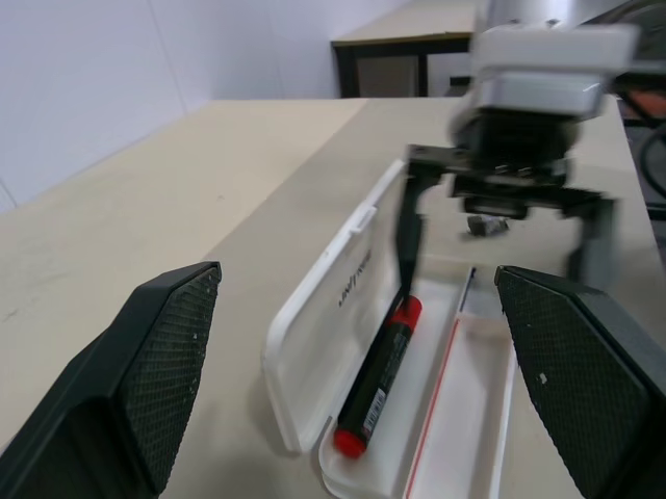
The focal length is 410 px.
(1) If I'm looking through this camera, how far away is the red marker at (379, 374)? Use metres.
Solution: Around 0.24 metres.
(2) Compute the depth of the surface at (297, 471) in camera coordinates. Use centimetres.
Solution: About 21 centimetres from the camera.
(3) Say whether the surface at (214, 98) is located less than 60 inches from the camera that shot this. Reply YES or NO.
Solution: YES
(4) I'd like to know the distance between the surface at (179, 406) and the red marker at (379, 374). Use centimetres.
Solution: Looks like 18 centimetres.
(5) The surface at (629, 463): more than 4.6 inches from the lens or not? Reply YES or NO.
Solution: NO
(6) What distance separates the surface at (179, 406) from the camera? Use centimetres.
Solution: It's roughly 8 centimetres from the lens.
